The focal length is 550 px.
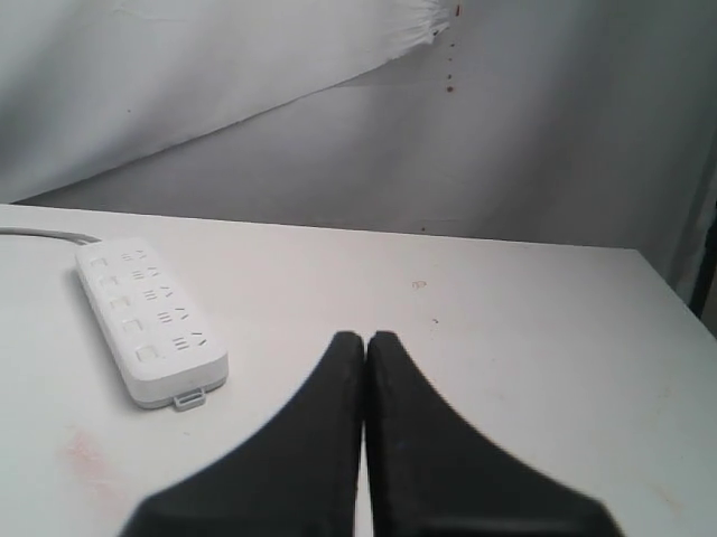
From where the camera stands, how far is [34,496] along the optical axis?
32.7 cm

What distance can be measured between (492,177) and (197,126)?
1.694 ft

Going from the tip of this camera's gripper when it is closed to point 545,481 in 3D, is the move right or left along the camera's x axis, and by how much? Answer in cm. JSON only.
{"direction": "right", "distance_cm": 2.0}

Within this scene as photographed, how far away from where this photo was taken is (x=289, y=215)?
1.017m

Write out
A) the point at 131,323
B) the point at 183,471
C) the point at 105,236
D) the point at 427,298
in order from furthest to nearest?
the point at 105,236 → the point at 427,298 → the point at 131,323 → the point at 183,471

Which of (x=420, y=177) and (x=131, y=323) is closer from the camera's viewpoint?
(x=131, y=323)

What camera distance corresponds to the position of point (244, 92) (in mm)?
905

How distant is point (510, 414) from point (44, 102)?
2.861ft

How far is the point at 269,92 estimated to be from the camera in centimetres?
90.6

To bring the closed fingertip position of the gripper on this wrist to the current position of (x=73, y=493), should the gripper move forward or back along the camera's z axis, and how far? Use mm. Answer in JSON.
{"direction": "forward", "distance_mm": 211}

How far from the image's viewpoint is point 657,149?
943mm

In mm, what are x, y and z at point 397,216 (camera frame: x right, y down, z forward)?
(72, -54, 1017)

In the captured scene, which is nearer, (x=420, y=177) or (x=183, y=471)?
(x=183, y=471)

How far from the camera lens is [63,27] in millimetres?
853

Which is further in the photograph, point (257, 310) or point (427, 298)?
point (427, 298)

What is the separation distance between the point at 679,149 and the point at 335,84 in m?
0.588

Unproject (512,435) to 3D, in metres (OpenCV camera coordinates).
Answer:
(0.112, 0.138, 0.403)

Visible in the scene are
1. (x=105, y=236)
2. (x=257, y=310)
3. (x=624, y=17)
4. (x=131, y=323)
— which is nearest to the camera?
(x=131, y=323)

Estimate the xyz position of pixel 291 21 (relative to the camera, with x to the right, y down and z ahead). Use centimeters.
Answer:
(-10.2, -34.5, 85.5)

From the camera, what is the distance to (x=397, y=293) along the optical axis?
0.578 metres

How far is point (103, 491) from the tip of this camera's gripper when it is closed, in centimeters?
28.7

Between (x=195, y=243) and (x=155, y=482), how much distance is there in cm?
35.0

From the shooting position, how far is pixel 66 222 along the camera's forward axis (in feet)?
2.244

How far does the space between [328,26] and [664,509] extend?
29.70 inches

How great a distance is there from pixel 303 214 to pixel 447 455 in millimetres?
957

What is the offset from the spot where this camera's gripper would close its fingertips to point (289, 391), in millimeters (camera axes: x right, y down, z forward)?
(-55, 79, 307)

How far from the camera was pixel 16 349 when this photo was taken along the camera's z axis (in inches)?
17.67
